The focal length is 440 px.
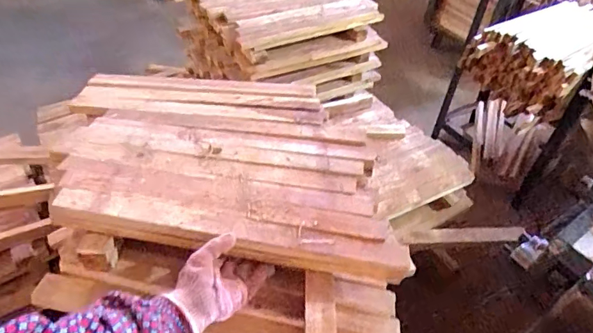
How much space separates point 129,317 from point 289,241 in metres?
0.23

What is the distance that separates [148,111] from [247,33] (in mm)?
515

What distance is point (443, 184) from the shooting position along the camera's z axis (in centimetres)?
135.8

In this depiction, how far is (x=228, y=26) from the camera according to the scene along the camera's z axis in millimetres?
1358

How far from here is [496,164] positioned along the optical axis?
1.87 metres

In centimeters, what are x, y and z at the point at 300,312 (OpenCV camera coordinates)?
(0.5, 21.0, 63.3)

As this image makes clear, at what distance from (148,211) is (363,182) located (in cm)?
34.4

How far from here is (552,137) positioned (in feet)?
5.67

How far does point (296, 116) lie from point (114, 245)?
1.302 feet

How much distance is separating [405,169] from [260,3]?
0.73 metres

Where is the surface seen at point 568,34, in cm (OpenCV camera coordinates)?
(100.6, -48.8, 163.0)

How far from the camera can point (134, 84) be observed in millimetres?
976

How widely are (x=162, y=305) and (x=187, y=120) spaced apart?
0.41 m

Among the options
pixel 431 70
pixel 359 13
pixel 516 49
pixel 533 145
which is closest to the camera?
pixel 359 13

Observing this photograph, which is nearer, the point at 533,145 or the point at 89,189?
the point at 89,189

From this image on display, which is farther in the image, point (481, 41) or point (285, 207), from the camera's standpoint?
point (481, 41)

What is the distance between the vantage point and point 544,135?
5.717 feet

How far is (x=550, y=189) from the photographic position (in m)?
1.77

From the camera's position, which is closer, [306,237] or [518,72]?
[306,237]

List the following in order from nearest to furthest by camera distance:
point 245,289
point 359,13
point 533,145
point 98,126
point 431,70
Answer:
point 245,289
point 98,126
point 359,13
point 533,145
point 431,70

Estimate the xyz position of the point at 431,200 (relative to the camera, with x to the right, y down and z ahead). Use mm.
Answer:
(413, 105, 1353)

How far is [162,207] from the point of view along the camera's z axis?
63.8 centimetres

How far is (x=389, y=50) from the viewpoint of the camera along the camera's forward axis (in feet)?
9.03
